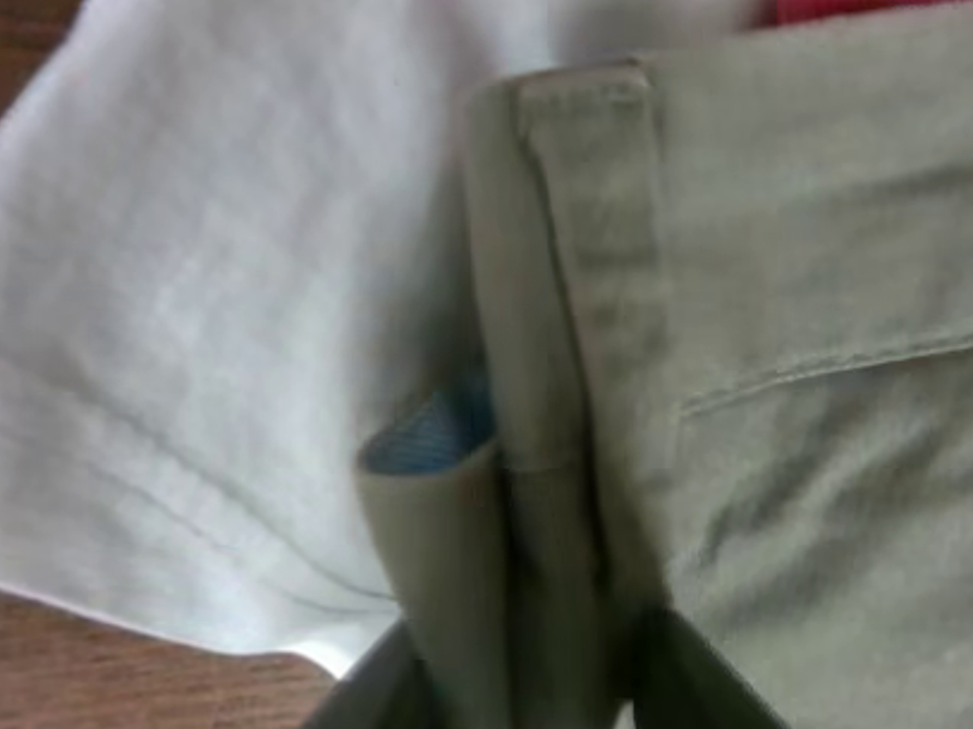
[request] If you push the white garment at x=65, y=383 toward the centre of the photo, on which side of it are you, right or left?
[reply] left
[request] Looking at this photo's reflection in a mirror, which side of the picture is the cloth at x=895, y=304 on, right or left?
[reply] left
